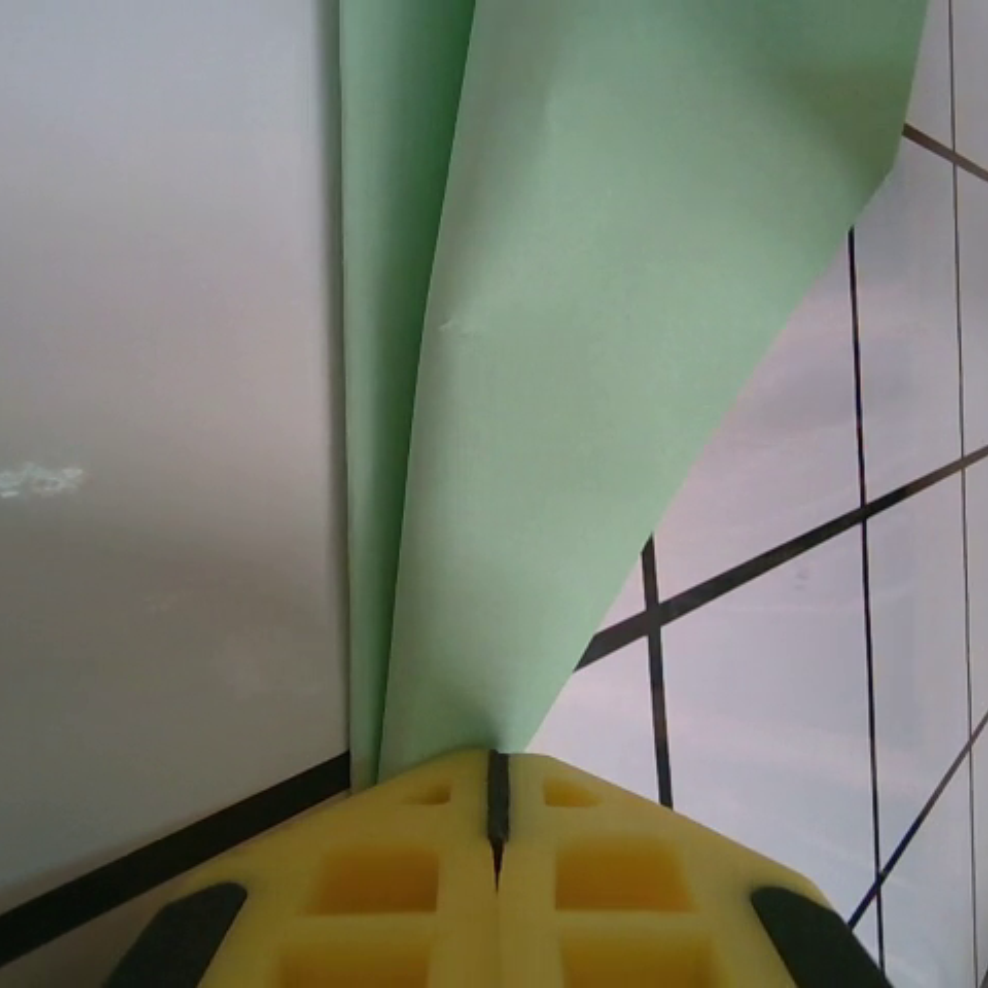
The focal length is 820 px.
Prompt: If I want the fingers aimed exactly at the paper at (643,320), how do I shift them without going forward? Round it.
Response: 2 cm right, 5 cm up

